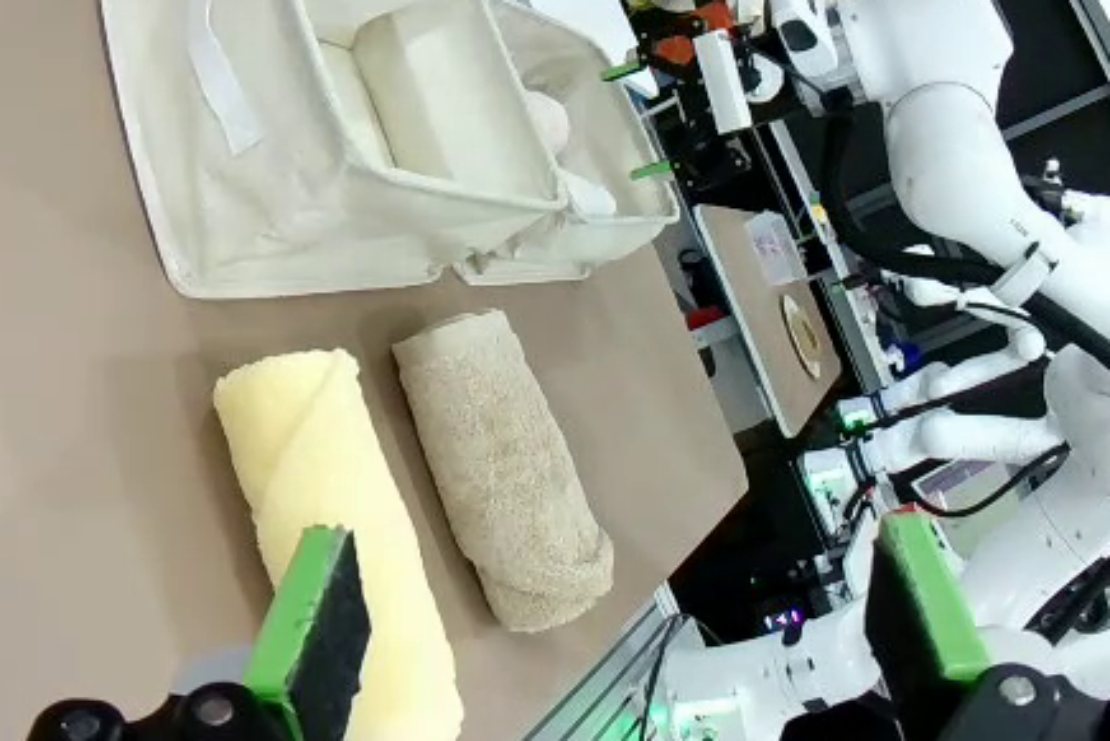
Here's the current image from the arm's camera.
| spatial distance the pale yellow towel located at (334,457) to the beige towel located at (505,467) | 16.2 centimetres |
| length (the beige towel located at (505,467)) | 20.7 centimetres |
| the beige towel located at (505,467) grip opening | 8.8 centimetres |
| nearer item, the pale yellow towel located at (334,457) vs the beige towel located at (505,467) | The pale yellow towel |
